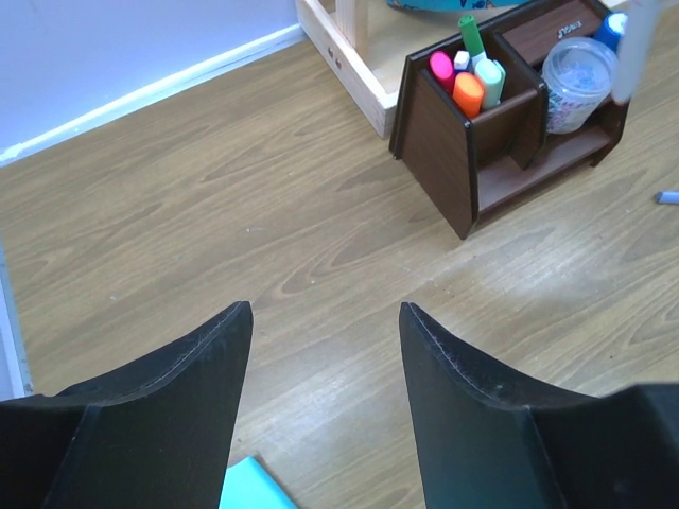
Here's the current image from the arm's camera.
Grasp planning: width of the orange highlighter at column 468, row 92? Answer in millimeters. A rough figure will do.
24

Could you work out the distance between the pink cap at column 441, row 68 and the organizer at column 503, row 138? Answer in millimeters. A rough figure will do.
96

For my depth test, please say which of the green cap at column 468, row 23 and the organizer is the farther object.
organizer

